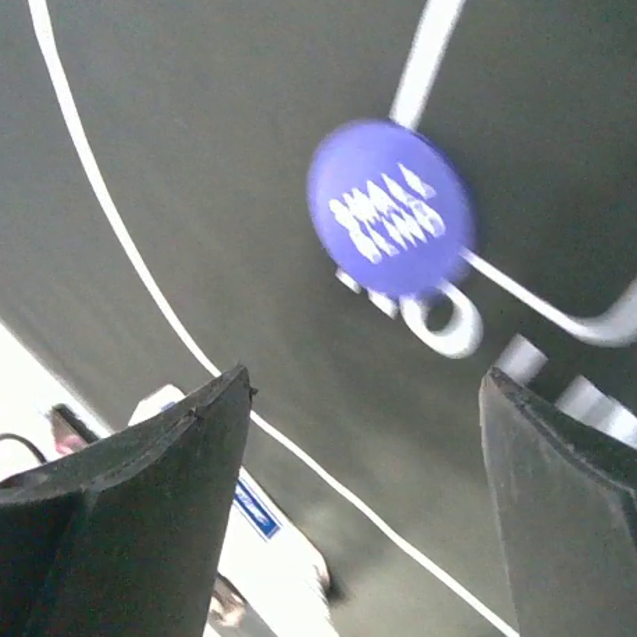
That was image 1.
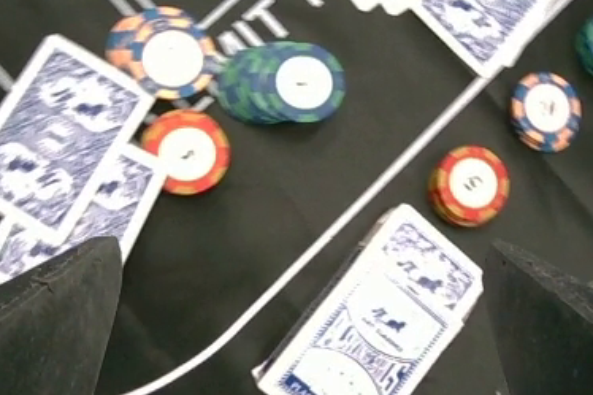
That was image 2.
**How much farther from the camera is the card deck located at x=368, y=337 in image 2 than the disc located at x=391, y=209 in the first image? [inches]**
6.8 inches.

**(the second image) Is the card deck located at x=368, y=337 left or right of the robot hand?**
Right.

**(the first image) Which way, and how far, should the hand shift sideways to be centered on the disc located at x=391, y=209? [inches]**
Right: 0.3 inches.

